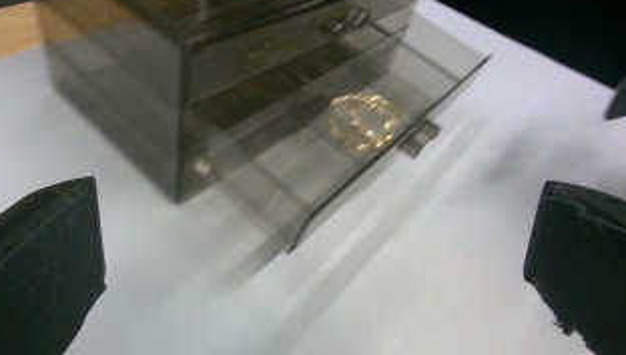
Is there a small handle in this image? yes
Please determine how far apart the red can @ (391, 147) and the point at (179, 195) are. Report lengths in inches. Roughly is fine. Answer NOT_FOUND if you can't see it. NOT_FOUND
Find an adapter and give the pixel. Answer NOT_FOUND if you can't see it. NOT_FOUND
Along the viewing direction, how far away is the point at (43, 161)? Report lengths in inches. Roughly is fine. ~10 inches
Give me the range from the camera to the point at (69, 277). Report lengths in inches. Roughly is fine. ~3 inches
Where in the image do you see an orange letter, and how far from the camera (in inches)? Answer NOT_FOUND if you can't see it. NOT_FOUND
